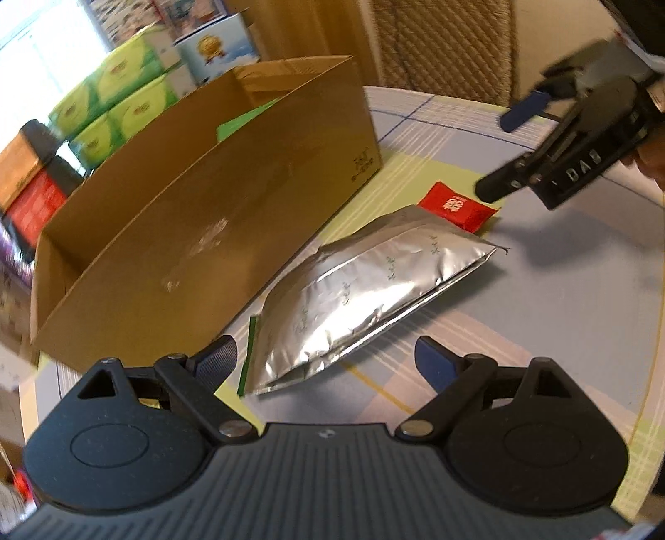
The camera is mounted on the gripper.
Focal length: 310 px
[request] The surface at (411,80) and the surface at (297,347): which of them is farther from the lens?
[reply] The surface at (411,80).
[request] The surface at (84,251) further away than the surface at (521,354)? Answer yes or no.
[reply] Yes.
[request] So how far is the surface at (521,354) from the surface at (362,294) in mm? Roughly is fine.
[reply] 114 mm.
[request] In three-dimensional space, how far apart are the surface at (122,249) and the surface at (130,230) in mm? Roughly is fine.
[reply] 13 mm.
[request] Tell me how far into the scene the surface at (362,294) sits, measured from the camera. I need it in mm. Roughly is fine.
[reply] 178 mm.
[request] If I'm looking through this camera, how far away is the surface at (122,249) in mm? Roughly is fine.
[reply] 155 mm.
